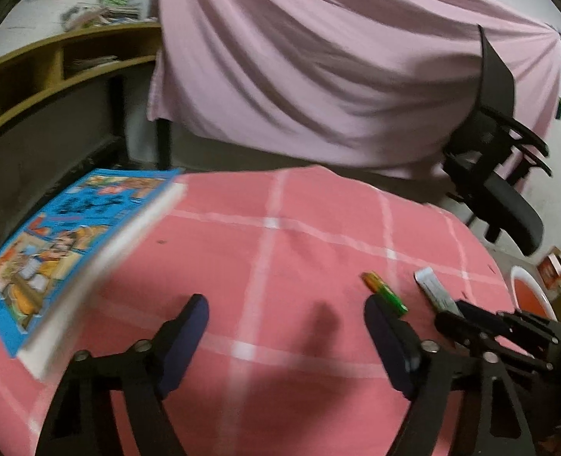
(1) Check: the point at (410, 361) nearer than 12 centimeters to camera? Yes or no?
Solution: yes
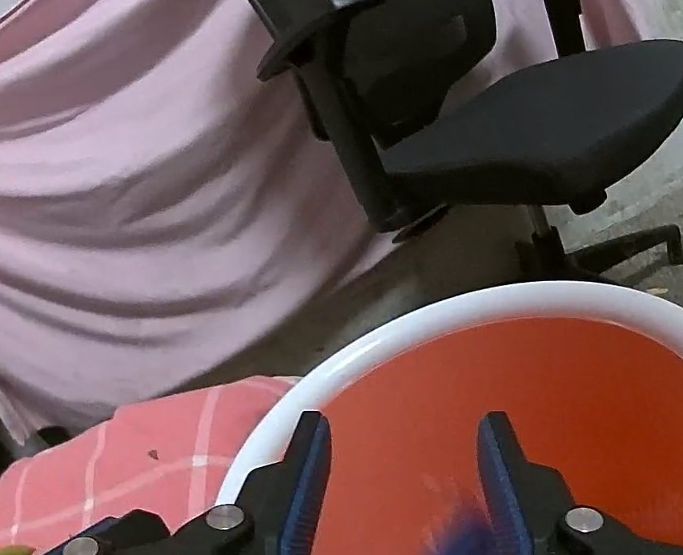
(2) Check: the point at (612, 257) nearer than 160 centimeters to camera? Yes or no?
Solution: yes
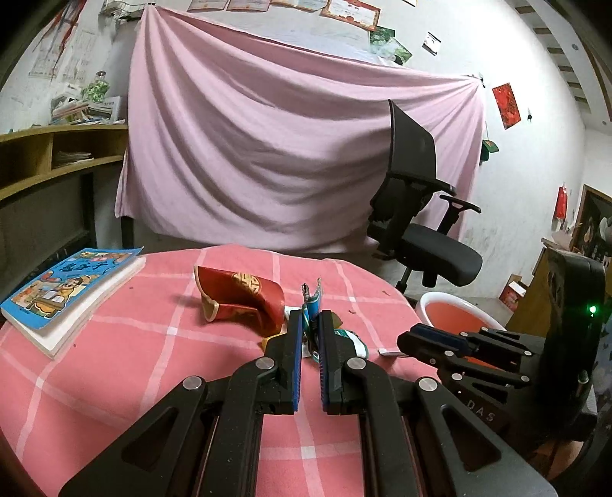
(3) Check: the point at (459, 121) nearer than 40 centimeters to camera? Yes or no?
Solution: no
